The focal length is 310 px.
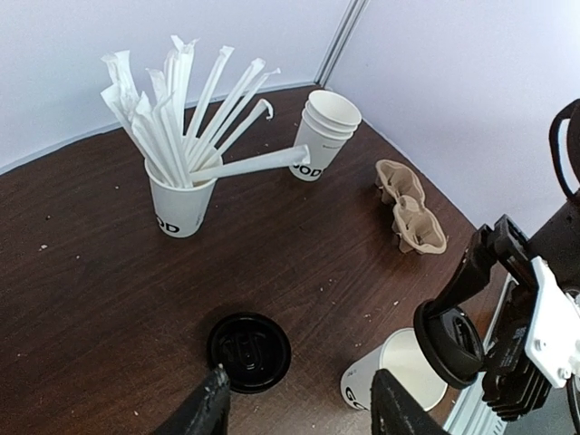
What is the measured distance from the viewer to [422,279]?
1.611 ft

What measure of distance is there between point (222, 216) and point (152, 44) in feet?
1.063

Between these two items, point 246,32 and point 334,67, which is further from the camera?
point 334,67

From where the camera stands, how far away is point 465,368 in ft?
0.653

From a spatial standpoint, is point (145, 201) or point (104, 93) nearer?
point (104, 93)

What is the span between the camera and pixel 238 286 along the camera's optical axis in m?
0.374

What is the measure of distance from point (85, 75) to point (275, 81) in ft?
1.560

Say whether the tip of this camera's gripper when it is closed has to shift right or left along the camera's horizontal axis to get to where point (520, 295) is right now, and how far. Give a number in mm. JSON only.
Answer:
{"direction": "right", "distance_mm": 145}

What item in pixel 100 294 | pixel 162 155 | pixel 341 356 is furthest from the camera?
pixel 341 356

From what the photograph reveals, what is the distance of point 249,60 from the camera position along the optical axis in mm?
603

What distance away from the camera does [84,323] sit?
27.5 centimetres

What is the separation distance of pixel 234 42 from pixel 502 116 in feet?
1.984

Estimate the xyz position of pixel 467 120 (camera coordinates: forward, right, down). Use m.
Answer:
(0.618, 0.399, -0.250)

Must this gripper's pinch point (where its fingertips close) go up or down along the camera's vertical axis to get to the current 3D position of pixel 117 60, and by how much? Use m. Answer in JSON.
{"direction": "up", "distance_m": 0.203}

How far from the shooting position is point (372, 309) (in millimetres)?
421

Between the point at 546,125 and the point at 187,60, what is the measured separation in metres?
0.692

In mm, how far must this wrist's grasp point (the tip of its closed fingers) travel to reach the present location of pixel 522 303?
159

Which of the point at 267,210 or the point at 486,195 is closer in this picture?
the point at 267,210

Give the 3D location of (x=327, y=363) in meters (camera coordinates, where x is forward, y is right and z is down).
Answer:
(0.351, 0.036, 0.170)

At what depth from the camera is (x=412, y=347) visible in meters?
0.277

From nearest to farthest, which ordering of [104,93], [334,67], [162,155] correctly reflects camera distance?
[104,93] → [162,155] → [334,67]

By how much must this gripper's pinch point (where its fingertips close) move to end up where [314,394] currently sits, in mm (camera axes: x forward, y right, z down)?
(229, 17, 145)

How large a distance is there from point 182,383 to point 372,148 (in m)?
0.607

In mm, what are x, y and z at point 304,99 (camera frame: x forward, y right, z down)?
(714, 16, -316)

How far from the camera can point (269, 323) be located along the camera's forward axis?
0.325 metres

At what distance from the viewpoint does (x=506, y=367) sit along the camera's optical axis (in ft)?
0.374

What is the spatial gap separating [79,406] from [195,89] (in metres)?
0.580
